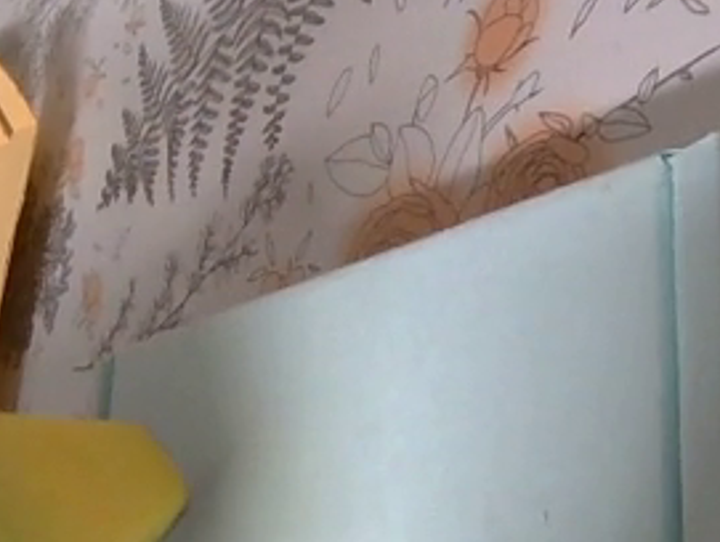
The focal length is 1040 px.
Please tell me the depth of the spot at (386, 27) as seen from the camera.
244 mm
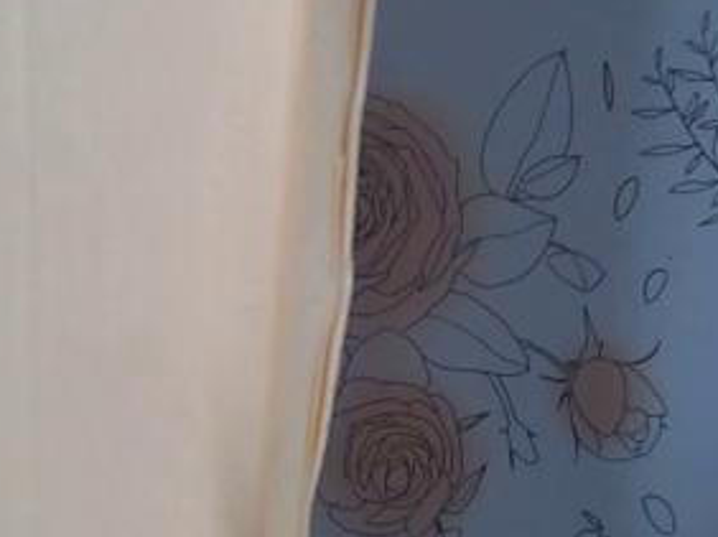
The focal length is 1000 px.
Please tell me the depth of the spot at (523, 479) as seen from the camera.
171 mm
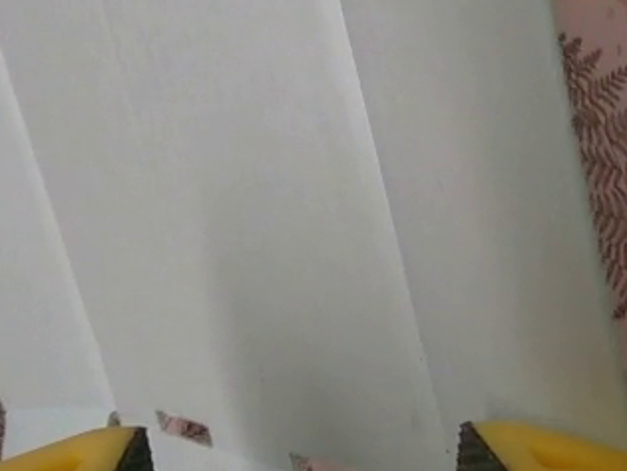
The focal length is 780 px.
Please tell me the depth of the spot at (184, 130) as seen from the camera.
132 mm
